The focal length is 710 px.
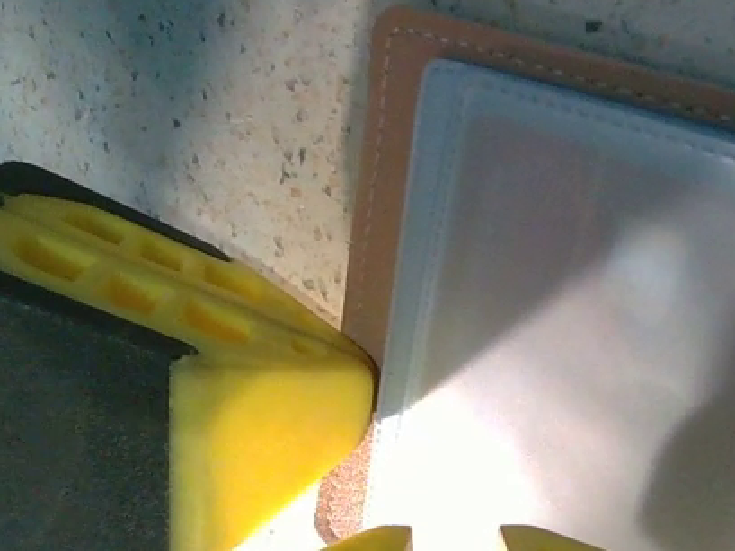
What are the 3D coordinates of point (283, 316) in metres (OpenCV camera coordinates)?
(-0.014, 0.007, 0.119)

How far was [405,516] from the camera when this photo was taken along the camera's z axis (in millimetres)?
117

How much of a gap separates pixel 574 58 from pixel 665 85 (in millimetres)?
13

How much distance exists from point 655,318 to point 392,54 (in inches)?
2.27

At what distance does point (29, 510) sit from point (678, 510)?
8.0 cm

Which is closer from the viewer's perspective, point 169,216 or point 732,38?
point 732,38

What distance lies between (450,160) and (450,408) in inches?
1.43

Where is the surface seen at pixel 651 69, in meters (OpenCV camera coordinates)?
(0.034, -0.025, 0.081)

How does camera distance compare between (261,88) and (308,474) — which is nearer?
(308,474)

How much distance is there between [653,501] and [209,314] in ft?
0.219

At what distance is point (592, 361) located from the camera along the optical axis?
3.25 inches

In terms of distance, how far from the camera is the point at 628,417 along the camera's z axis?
80 millimetres

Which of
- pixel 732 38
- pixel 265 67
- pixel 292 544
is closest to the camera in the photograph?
pixel 732 38

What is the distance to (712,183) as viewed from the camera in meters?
0.068

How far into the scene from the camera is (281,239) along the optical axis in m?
0.143

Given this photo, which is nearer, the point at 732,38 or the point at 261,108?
the point at 732,38

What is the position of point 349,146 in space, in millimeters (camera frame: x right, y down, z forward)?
(-3, -22, 122)

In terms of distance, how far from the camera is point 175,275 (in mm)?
114

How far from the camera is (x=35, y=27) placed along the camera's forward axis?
0.648 feet

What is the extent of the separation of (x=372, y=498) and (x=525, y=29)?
81 mm

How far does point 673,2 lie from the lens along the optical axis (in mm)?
78

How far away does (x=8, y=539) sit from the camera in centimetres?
9.3

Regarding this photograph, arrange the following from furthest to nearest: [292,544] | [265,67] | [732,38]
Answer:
[292,544] > [265,67] > [732,38]
